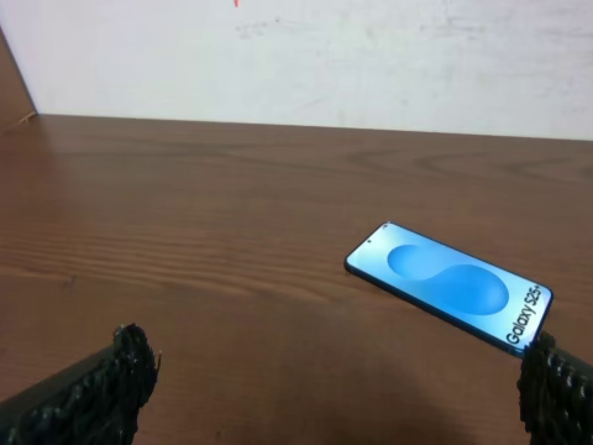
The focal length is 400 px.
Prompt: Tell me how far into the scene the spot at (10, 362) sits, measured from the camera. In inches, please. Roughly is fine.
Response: about 11 inches

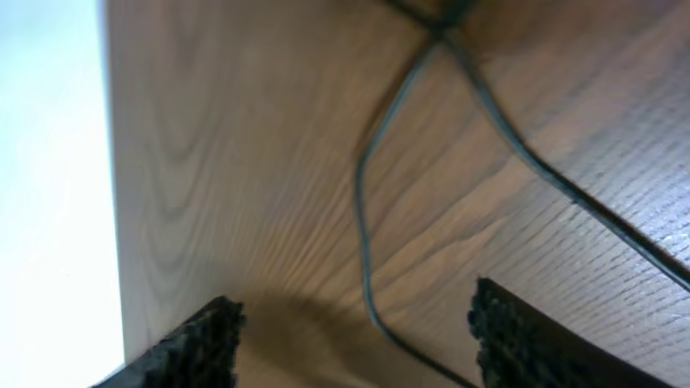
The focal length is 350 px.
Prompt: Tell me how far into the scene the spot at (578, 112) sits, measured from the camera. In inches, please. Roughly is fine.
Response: about 6 inches

